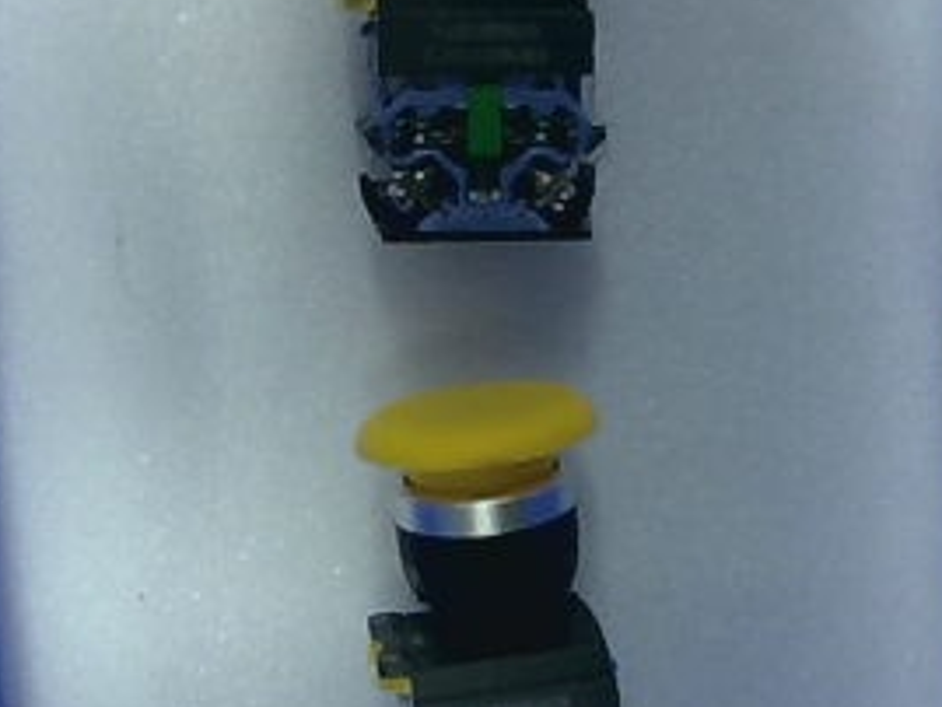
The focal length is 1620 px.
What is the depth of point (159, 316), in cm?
27.5
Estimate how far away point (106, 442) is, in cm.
27.7
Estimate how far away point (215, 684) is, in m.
0.28
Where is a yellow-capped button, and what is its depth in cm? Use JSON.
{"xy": [488, 435], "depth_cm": 25.1}
